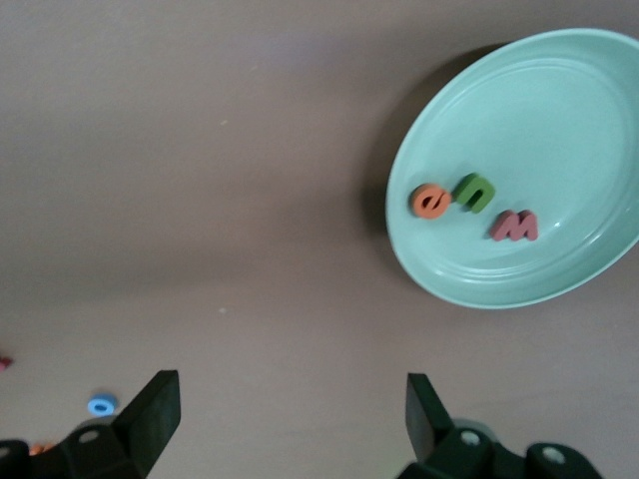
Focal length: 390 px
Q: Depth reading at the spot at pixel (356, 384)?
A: approximately 381 mm
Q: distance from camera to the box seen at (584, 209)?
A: not in frame
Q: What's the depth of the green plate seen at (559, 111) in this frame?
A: approximately 253 mm
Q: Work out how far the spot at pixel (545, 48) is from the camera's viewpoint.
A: approximately 223 mm
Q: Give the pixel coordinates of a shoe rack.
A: can't see any shoe rack
